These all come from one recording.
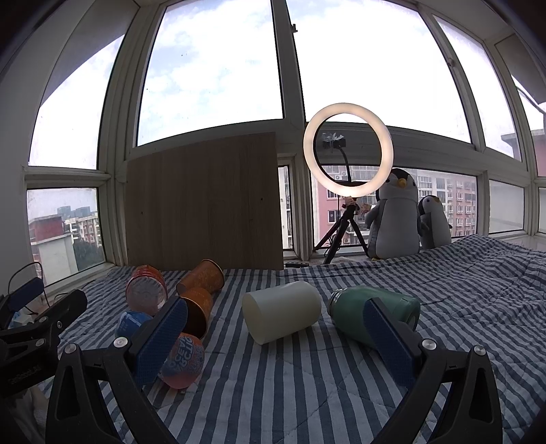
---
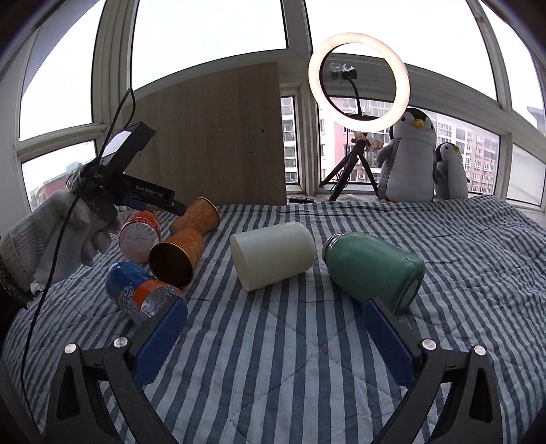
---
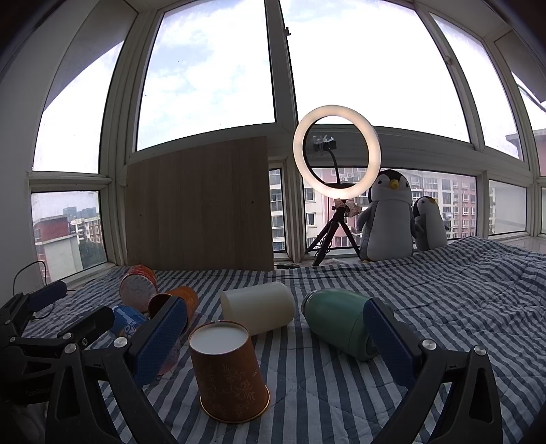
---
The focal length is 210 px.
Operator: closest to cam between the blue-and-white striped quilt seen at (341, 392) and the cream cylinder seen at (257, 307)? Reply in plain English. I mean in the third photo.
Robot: Looks like the blue-and-white striped quilt.
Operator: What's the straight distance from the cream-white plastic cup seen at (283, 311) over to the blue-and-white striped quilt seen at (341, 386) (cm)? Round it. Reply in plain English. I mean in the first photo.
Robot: They're about 12 cm apart.
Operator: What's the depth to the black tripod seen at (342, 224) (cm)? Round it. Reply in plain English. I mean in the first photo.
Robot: Approximately 57 cm.
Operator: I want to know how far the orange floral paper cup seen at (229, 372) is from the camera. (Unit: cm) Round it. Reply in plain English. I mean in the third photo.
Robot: Approximately 13 cm.
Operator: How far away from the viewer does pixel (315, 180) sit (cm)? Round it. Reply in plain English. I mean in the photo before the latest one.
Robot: Approximately 61 cm.
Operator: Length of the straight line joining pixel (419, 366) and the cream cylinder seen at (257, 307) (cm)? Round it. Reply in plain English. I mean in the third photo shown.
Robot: They're about 23 cm apart.
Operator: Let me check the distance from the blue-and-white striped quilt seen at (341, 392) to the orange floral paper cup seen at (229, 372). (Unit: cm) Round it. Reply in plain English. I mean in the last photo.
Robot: Roughly 12 cm.
